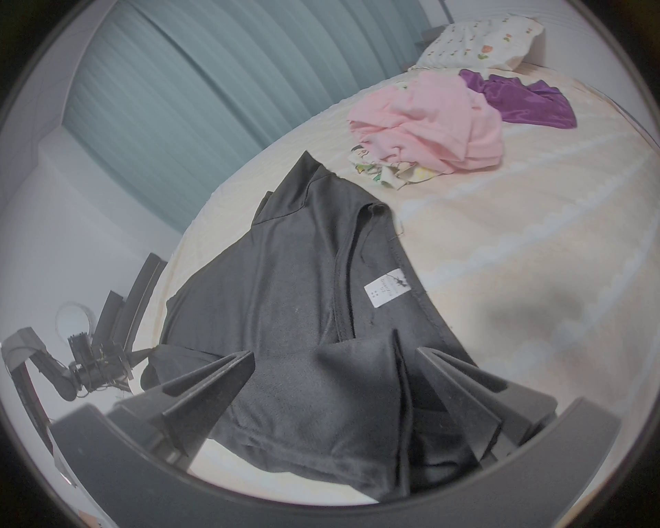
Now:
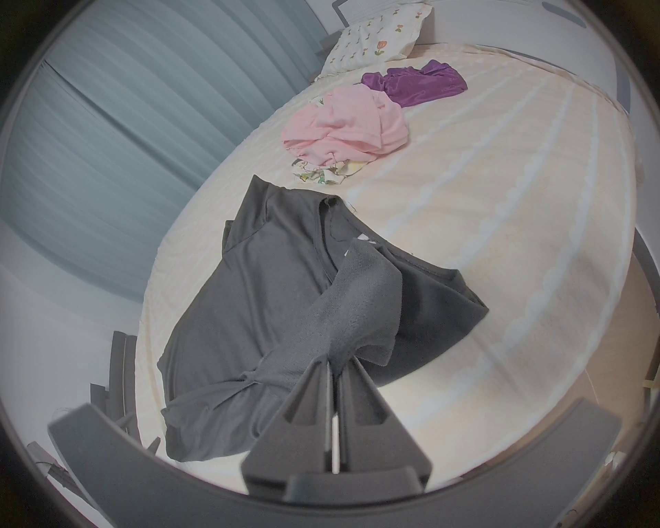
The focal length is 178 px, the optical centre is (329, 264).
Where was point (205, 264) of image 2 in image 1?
[237, 228]
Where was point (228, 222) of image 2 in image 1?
[268, 193]
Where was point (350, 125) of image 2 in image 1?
[430, 119]
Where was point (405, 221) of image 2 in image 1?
[461, 275]
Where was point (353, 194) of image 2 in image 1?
[408, 209]
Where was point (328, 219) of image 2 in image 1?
[366, 230]
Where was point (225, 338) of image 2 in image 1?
[221, 312]
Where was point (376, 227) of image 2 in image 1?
[420, 267]
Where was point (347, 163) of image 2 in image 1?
[414, 167]
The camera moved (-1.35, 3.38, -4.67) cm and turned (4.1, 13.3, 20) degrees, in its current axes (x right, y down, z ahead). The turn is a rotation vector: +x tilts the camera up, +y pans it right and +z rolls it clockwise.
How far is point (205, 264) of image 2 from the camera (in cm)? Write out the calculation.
Match in image 1: (237, 228)
Lens distortion: too large to triangulate
Depth by eye ≈ 37.9 cm
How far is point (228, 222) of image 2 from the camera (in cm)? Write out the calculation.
Match in image 1: (268, 193)
Lens distortion: too large to triangulate
Depth by eye ≈ 34.7 cm
